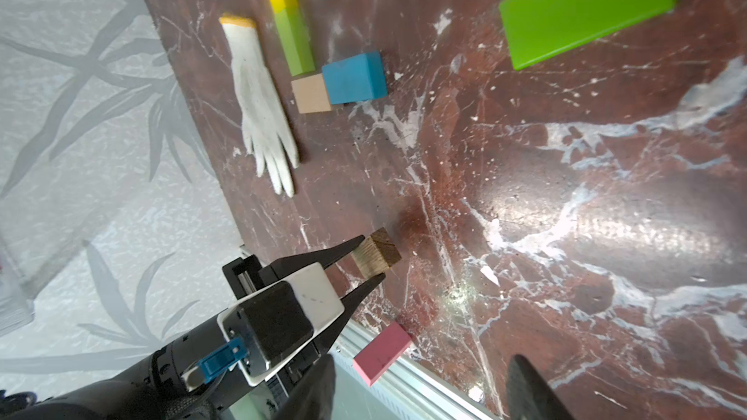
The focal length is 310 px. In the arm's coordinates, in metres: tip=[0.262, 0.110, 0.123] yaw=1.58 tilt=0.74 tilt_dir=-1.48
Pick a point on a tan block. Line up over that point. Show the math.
Tan block: at (312, 93)
Spot straight below the gripper: (565, 206)
Offset right in the image ≈ -0.224 m
Offset up in the image ≈ 0.023 m
Image right, in the arm's axes = (cos(yaw), sin(yaw)) = (cos(1.58), sin(1.58)) = (-0.009, 1.000)
Image up, in the arm's axes = (-sin(yaw), cos(yaw)) = (-1.000, -0.009)
Move = offset right · image right + offset up · image up = -0.224 · (-0.009, 1.000) + 0.023 · (-1.000, -0.009) = (-0.021, -0.224) m
Goal = tip + move = (0.262, 0.110) + (-0.021, -0.224) = (0.241, -0.114) m
Length of the move = √((-0.021)² + (-0.224)²) = 0.225 m
Lined up to begin with (within 0.02 m)? 0.225 ≥ 0.02, so no
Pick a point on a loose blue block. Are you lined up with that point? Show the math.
Loose blue block: at (355, 78)
Spot straight below the gripper: (565, 206)
Offset right in the image ≈ -0.160 m
Offset up in the image ≈ 0.044 m
Image right, in the arm's axes = (cos(yaw), sin(yaw)) = (cos(1.58), sin(1.58)) = (-0.009, 1.000)
Image up, in the arm's axes = (-sin(yaw), cos(yaw)) = (-1.000, -0.009)
Move = offset right · image right + offset up · image up = -0.160 · (-0.009, 1.000) + 0.044 · (-1.000, -0.009) = (-0.043, -0.160) m
Goal = tip + move = (0.262, 0.110) + (-0.043, -0.160) = (0.219, -0.050) m
Length of the move = √((-0.043)² + (-0.160)²) = 0.166 m
Lined up (within 0.02 m)? 0.166 ≥ 0.02, so no
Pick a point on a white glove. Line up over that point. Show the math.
White glove: at (260, 100)
Spot straight below the gripper: (565, 206)
Offset right in the image ≈ -0.356 m
Offset up in the image ≈ -0.007 m (measured in the arm's xy plane; from this camera angle, the point appears above the landing spot)
Image right, in the arm's axes = (cos(yaw), sin(yaw)) = (cos(1.58), sin(1.58)) = (-0.009, 1.000)
Image up, in the arm's axes = (-sin(yaw), cos(yaw)) = (-1.000, -0.009)
Move = offset right · image right + offset up · image up = -0.356 · (-0.009, 1.000) + (-0.007) · (-1.000, -0.009) = (0.010, -0.356) m
Goal = tip + move = (0.262, 0.110) + (0.010, -0.356) = (0.272, -0.246) m
Length of the move = √(0.010² + (-0.356)²) = 0.356 m
Lined up to begin with (within 0.02 m)? 0.356 ≥ 0.02, so no
